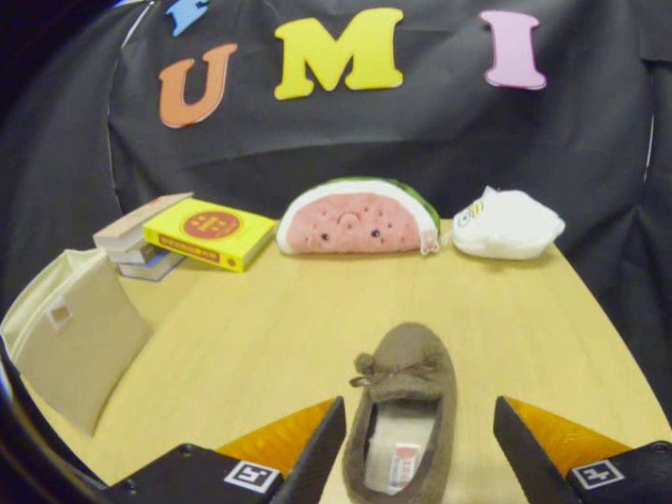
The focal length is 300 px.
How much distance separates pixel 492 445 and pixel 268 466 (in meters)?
0.209

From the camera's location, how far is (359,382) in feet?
0.912

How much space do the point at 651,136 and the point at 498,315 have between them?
755 mm

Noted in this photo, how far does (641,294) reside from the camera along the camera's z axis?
487 millimetres

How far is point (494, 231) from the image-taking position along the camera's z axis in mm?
437

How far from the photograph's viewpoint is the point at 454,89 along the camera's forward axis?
62.4 centimetres

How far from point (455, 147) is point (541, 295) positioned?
0.516 metres

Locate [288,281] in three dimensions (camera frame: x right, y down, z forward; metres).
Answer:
(-0.085, 0.057, 0.526)

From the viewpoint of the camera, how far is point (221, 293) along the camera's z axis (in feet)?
1.725

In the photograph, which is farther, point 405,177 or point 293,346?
point 405,177

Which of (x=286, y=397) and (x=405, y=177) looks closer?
(x=286, y=397)

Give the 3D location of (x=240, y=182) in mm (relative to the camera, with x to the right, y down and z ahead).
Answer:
(-315, -246, 906)

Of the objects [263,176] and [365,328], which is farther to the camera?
[263,176]

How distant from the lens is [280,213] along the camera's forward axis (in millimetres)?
921

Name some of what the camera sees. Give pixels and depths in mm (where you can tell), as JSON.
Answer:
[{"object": "wooden table", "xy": [307, 321], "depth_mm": 411}, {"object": "watermelon plush", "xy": [356, 217], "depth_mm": 526}, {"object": "white plush", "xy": [505, 225], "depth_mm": 430}, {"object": "beige storage box", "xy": [75, 340]}, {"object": "brown moccasin shoe", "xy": [401, 425]}]

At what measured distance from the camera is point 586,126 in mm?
521

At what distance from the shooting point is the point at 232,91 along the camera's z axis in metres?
0.775

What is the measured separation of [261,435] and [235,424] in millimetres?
204
